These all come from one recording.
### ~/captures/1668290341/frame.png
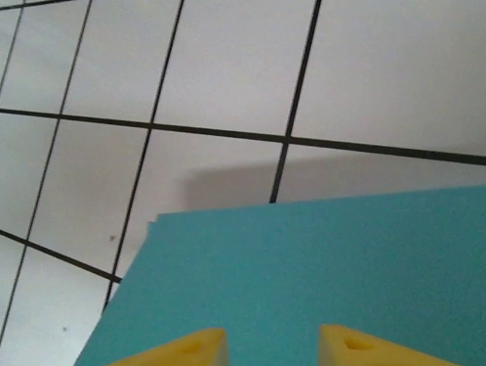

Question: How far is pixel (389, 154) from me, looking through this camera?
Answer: Roughly 173 millimetres.

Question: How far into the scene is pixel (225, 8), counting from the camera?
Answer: Roughly 243 millimetres.

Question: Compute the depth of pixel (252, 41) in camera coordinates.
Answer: Roughly 227 millimetres.

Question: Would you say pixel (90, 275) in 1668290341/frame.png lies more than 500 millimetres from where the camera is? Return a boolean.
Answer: False

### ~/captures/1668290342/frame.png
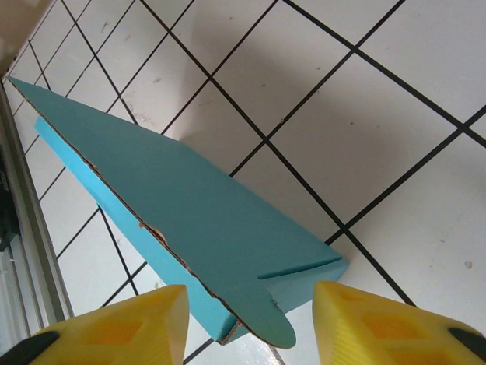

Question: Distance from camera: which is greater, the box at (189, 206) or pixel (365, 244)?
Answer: Pixel (365, 244).

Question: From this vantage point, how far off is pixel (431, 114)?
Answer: Roughly 207 millimetres.

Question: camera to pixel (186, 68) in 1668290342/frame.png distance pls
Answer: Roughly 335 millimetres.

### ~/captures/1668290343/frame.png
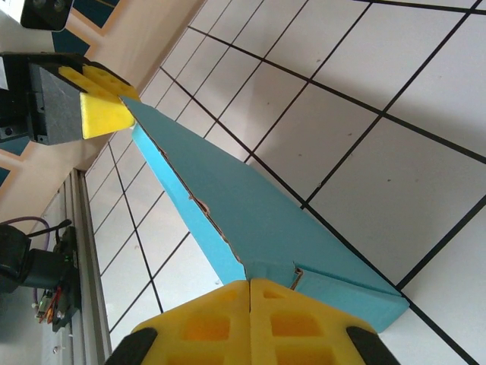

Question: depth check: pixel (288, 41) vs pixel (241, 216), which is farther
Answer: Pixel (288, 41).

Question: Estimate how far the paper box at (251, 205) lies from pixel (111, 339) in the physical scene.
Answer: Roughly 333 millimetres.

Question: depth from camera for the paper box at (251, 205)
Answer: Roughly 168 millimetres.

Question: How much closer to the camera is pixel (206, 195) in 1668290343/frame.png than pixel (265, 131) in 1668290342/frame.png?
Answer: 132 millimetres.

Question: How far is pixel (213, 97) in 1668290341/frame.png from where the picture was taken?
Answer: Roughly 233 millimetres.

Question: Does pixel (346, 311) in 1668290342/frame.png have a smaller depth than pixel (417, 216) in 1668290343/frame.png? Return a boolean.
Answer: True

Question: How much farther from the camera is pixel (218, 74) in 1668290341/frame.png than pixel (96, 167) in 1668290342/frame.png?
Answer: 105 millimetres.

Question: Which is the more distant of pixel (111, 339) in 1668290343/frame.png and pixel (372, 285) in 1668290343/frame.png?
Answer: Pixel (111, 339) in 1668290343/frame.png.

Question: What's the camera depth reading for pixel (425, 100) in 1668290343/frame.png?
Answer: Roughly 231 millimetres.

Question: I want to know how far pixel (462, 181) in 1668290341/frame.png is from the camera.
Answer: Roughly 155 millimetres.

